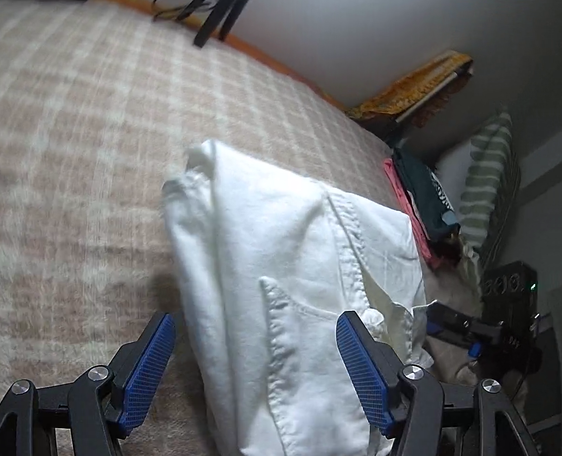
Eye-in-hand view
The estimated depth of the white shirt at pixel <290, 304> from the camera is 12.9 cm.
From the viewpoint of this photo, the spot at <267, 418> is 10.0 cm away.
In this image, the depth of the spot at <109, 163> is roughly 15.0 cm.
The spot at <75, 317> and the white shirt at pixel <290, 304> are 10.0 cm apart.
